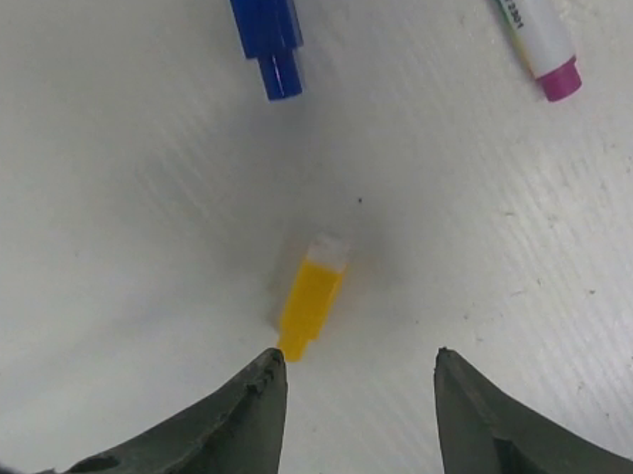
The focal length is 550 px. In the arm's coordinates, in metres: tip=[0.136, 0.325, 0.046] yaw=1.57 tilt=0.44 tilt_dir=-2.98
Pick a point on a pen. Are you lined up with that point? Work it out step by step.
Pen: pixel (542, 40)
Going straight down, the gripper lands at: (369, 320)
Offset right in the picture ≈ 0.041 m
Offset up in the picture ≈ 0.080 m
Picture right, in the arm's axes = (cos(yaw), sin(yaw)) = (cos(1.57), sin(1.57)) = (0.001, 1.000)
Picture up, in the arm's axes = (-sin(yaw), cos(yaw)) = (-1.000, 0.001)
Move = offset right × picture right + offset up × picture up = 0.041 × (0.001, 1.000) + 0.080 × (-1.000, 0.001) = (-0.080, 0.041) m
New position = tip + move = (0.136, 0.325) + (-0.080, 0.041) = (0.056, 0.366) m
Length of the move = √((-0.080)² + 0.041²) = 0.090 m
Lined up (within 0.02 m)? 0.090 ≥ 0.02, so no
